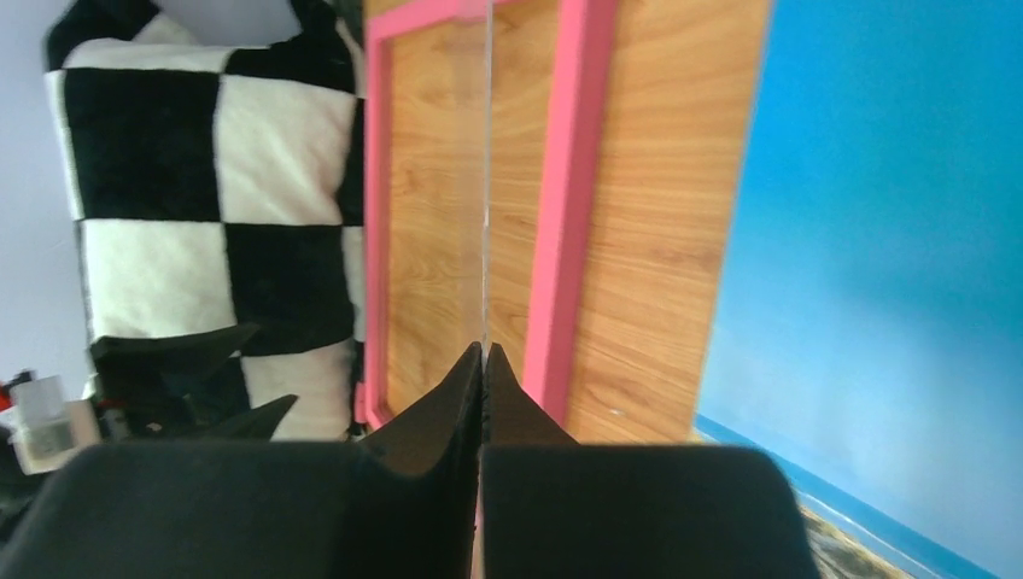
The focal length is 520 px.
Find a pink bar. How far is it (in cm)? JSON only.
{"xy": [573, 111], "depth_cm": 26.1}
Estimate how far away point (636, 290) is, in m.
0.256
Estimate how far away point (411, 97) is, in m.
0.475
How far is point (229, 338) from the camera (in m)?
0.495
